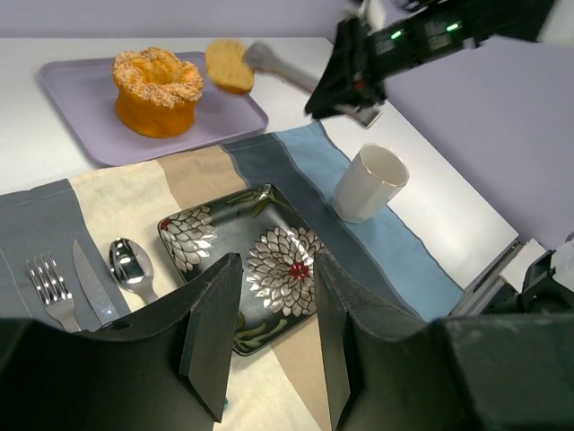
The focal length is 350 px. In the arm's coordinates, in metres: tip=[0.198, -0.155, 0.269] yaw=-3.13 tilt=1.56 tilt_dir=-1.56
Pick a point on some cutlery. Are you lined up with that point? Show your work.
Cutlery: pixel (133, 267)
Where the gripper would land if lowered vertically: (188, 391)
Gap right in the picture ≈ -0.081 m
Gap up in the picture ≈ 0.115 m
Picture right, in the arm's axes = (cos(yaw), sin(yaw)) = (cos(-3.13), sin(-3.13)) = (-1.000, -0.012)
Picture up, in the arm's axes = (-sin(yaw), cos(yaw)) = (0.012, -1.000)
Move = gap right × picture right + gap up × picture up = -0.081 × (-1.000, -0.012) + 0.115 × (0.012, -1.000) = (0.082, -0.114) m
Goal = tip + move = (0.198, -0.155) + (0.082, -0.114) = (0.280, -0.269) m
Length of the move = √(0.082² + (-0.114)²) = 0.140 m
Lined up (within 0.02 m)? 0.140 ≥ 0.02, so no
